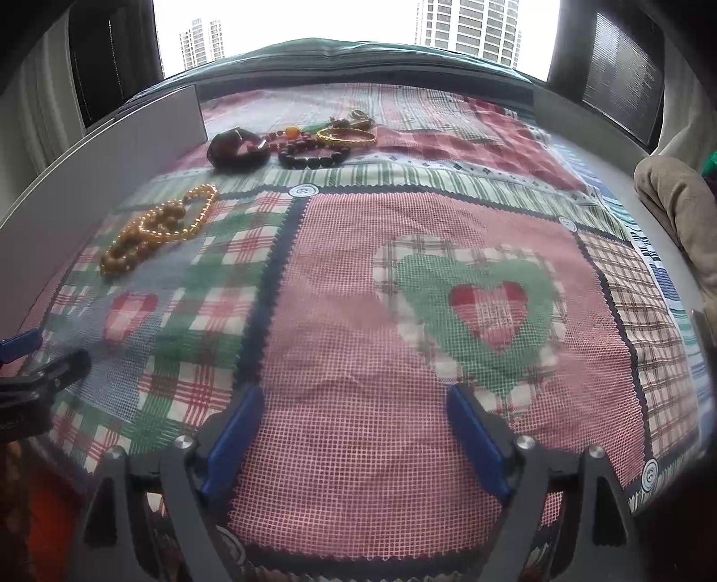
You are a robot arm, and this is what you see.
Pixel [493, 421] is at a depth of 7.8cm.
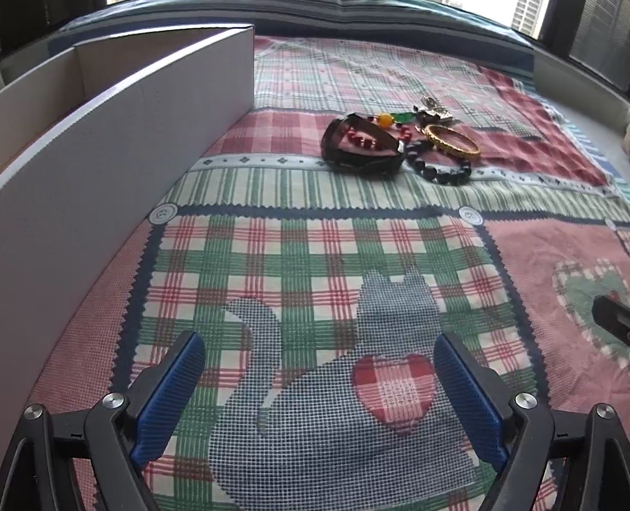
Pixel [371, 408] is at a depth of 14.1cm.
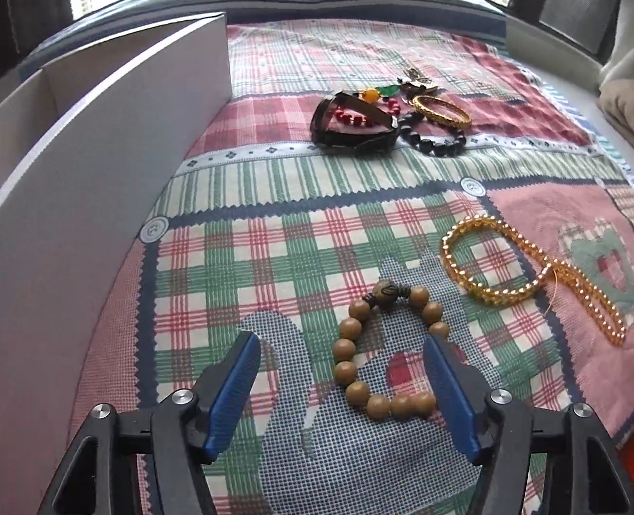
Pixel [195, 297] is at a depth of 15.9cm.
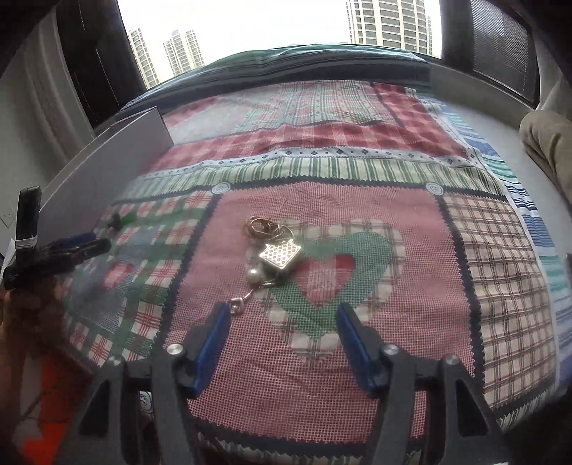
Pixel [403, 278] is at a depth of 14.5cm.
